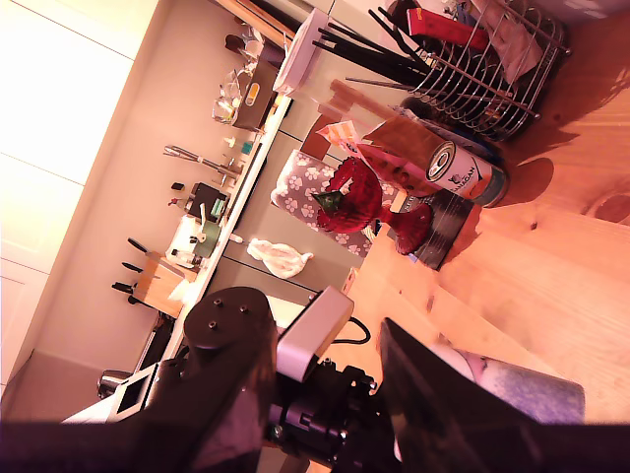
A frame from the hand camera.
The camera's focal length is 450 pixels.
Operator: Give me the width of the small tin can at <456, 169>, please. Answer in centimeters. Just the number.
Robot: 5
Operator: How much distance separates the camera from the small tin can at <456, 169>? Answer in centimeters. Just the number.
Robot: 54
